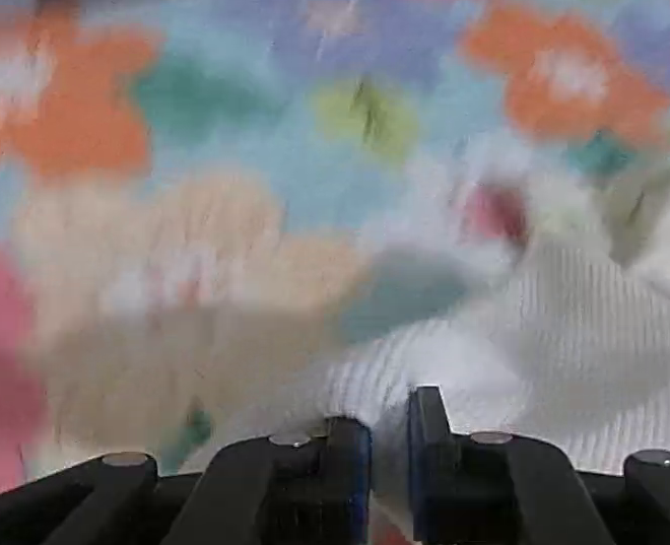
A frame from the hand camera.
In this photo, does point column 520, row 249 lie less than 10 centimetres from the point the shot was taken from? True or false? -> false
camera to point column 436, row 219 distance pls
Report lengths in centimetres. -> ~37 centimetres
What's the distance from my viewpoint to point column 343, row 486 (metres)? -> ~0.10 metres
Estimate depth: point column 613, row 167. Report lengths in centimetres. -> ~43 centimetres
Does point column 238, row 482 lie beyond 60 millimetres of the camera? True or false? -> true
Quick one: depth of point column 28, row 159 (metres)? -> ~0.34 metres
